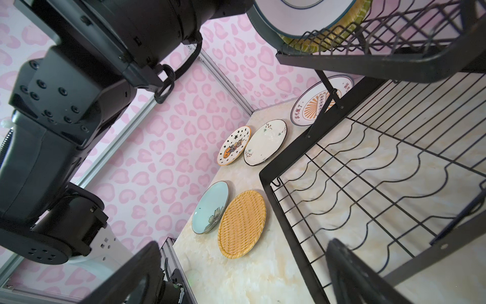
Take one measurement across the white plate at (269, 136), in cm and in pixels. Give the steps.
Actual size ≈ 19.8 cm
Opposite edges: (245, 162), (284, 122)
Size in the image = √((284 - 245)² + (162 - 122)²) = 56 px
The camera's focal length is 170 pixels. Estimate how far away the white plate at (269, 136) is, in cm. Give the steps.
Depth = focal length · actual size / size in the image = 170 · 19.8 / 56 = 60.1 cm
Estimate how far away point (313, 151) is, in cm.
43.0
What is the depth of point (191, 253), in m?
0.58
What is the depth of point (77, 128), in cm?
15.4
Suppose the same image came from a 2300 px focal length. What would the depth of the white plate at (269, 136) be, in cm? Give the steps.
Depth = focal length · actual size / size in the image = 2300 · 19.8 / 56 = 813.2 cm
